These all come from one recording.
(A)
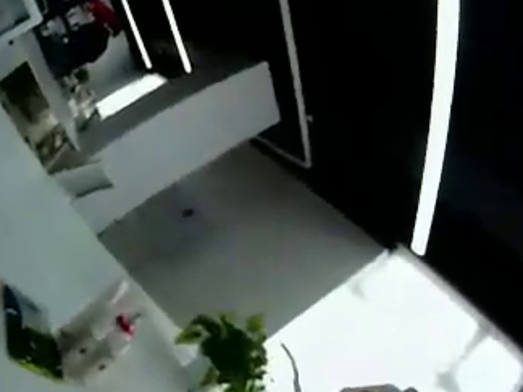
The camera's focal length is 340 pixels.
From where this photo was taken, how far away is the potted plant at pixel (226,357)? Roughly 112 centimeters from the viewpoint.
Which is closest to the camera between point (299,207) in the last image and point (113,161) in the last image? It's point (113,161) in the last image.
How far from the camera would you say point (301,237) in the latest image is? Looks like 329 centimeters.
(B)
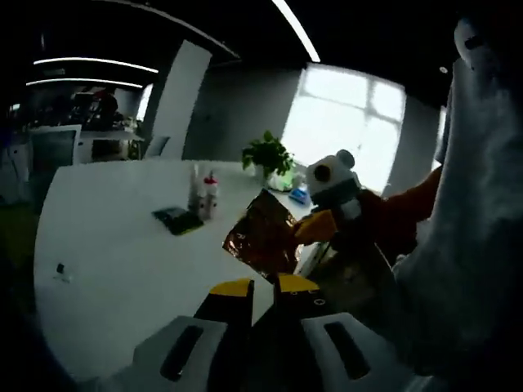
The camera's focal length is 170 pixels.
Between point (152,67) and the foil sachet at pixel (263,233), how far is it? About 545 centimeters, straight-line.
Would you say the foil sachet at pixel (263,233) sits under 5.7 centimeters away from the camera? Nope
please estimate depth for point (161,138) Estimated at 158 centimeters.
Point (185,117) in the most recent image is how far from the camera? 268 centimeters from the camera.
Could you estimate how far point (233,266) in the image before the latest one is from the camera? Maybe 318 centimeters.
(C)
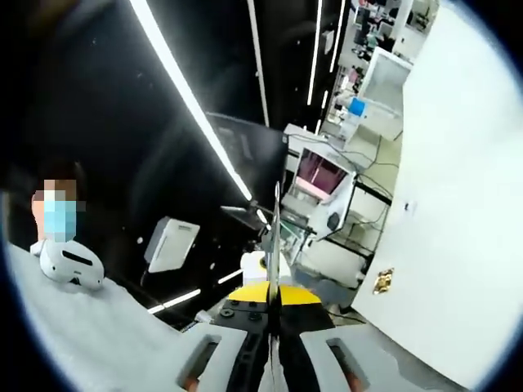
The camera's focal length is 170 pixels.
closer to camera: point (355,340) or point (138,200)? I'd say point (355,340).
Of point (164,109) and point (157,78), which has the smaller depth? Closer: point (157,78)
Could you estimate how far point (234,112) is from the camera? Around 265 centimeters.
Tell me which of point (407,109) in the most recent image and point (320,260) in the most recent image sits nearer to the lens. Point (407,109) in the most recent image, I think.
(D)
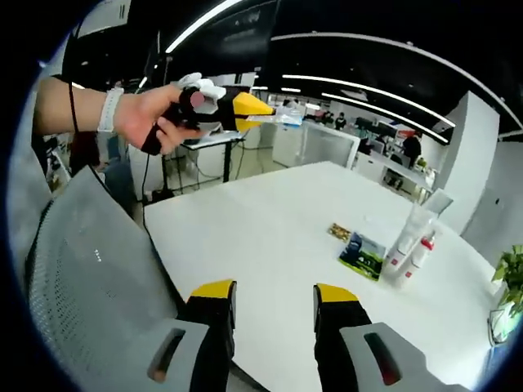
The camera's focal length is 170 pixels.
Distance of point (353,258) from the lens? About 37 centimeters.
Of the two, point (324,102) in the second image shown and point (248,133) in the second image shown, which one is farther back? Probably point (248,133) in the second image shown.
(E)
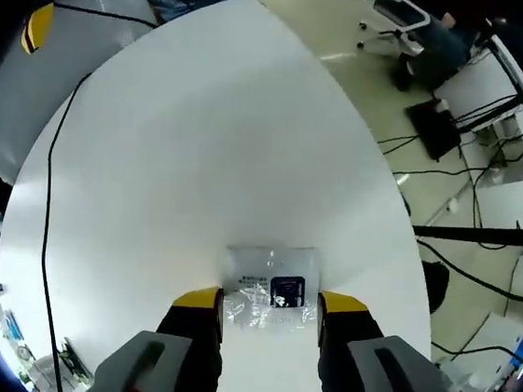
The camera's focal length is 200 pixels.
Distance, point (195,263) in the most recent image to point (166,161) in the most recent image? The distance is about 7 centimeters.
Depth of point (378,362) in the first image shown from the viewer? Its depth is about 232 centimeters.
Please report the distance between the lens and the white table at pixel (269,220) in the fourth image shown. About 45 centimeters.
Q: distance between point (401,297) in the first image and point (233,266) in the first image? 156 centimeters
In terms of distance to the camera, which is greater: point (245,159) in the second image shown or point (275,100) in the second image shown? Point (275,100) in the second image shown, I'd say.
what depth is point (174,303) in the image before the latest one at About 22 centimeters from the camera.
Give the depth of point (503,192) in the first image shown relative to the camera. Maybe 209 centimeters.
